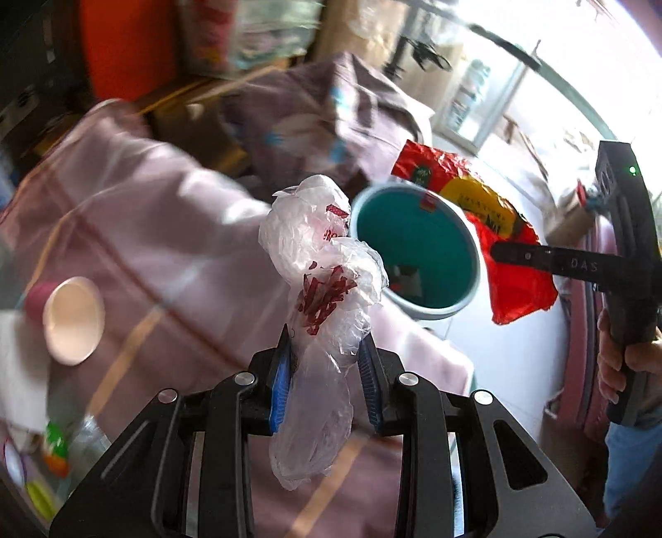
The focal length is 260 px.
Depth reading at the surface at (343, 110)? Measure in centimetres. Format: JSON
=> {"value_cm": 34.3}
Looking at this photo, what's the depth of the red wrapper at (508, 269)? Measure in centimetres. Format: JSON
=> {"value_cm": 17.1}
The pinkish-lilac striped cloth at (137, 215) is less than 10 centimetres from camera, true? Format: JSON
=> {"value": false}
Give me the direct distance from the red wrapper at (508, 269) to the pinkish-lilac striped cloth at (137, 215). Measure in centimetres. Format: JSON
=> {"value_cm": 35.8}
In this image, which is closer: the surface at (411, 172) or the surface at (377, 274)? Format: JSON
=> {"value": "surface at (377, 274)"}
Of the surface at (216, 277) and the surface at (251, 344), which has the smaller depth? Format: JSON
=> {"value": "surface at (251, 344)"}
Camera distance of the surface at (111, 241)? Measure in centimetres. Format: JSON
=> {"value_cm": 20.5}
